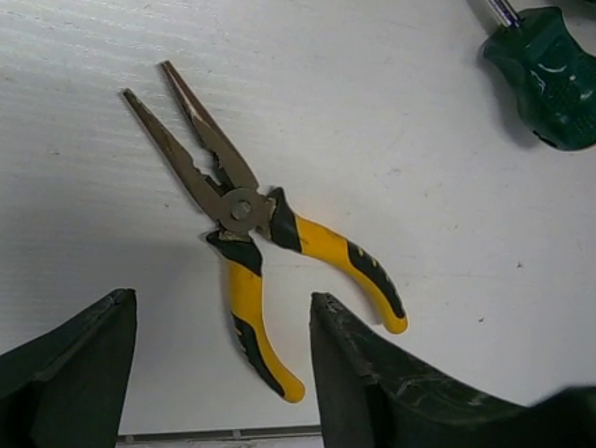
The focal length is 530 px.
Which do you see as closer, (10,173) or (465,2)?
(10,173)

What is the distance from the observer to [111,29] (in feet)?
0.559

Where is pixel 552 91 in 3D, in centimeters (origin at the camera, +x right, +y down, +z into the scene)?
(9.7, -5.1, 21.7)

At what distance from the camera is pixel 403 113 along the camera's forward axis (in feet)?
0.735

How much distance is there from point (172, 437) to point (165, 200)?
124 millimetres

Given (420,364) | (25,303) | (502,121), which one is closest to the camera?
(420,364)

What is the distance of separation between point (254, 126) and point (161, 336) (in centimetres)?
9.8

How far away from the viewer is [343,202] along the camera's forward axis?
0.231m

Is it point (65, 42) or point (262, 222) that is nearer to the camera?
point (65, 42)

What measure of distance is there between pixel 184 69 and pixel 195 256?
74 millimetres

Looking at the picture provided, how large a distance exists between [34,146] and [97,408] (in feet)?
0.350

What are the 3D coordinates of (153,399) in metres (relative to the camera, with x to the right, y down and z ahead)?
(-0.067, 0.081, 0.236)

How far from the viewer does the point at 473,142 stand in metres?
0.243

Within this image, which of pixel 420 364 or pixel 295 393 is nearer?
pixel 420 364

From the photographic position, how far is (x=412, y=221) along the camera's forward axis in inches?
9.79

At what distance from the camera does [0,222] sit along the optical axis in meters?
0.180

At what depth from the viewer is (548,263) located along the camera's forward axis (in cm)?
29.3

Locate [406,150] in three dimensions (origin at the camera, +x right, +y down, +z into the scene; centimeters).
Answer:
(4.5, -3.1, 23.2)

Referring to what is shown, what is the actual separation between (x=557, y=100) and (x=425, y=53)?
54mm

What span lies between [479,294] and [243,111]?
0.162 m

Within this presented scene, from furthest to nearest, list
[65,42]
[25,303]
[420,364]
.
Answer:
[25,303]
[65,42]
[420,364]

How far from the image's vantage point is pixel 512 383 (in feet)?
1.072

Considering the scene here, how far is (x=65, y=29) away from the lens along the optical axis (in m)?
0.165
